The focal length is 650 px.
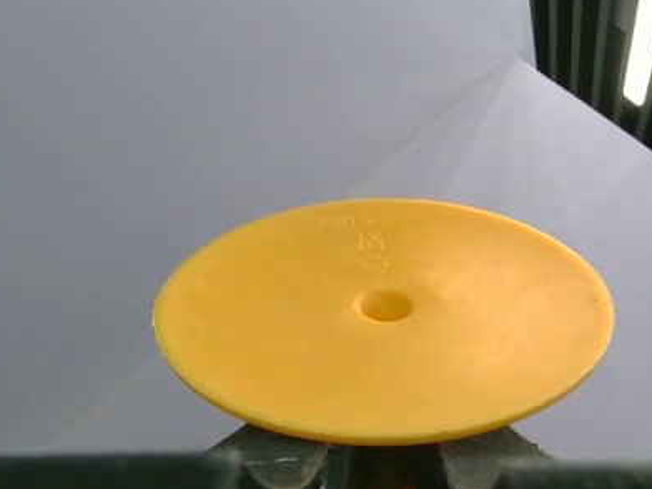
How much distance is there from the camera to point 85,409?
3.024ft

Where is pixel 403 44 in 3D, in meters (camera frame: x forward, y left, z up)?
(0.795, -0.095, 0.244)

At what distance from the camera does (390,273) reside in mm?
114

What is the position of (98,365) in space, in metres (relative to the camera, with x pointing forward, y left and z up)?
(0.870, 0.291, -0.156)

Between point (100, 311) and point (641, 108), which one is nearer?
point (100, 311)

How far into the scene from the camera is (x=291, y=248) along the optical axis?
0.402ft

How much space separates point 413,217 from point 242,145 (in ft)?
2.093

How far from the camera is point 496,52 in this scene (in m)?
0.915

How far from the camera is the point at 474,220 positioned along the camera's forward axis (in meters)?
0.128

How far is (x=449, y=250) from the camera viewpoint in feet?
0.391

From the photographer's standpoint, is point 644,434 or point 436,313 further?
point 644,434

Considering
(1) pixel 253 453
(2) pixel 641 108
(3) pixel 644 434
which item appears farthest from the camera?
(2) pixel 641 108

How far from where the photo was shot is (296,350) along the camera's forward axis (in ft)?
0.315

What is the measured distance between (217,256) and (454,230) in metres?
0.045

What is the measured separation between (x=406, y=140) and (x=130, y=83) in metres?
0.426

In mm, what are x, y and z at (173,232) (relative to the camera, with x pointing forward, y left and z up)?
(782, 175, 14)

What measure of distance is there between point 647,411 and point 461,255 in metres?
0.662

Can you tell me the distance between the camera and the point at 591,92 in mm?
3436

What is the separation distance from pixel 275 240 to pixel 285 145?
26.71 inches

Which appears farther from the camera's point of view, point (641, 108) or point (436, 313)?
point (641, 108)

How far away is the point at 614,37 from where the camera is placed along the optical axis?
3.007 meters

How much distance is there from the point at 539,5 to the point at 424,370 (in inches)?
145.91

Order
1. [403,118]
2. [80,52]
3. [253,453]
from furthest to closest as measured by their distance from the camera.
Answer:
[403,118] → [80,52] → [253,453]
